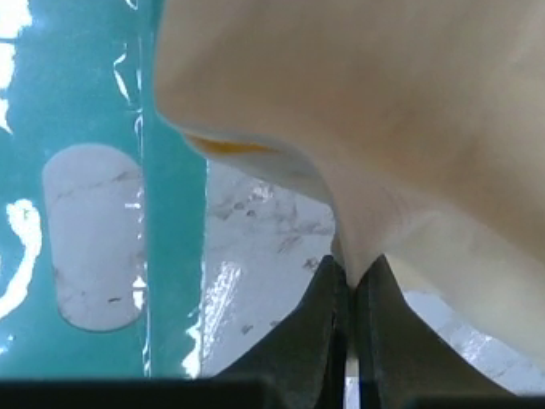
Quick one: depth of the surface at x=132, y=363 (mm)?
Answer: 263 mm
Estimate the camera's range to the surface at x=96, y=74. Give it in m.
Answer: 0.19 m
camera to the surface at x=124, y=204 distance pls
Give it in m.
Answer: 0.22 m
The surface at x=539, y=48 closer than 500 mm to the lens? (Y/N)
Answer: Y
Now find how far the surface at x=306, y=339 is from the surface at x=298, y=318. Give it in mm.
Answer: 9 mm
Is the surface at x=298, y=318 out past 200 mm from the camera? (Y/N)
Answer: N
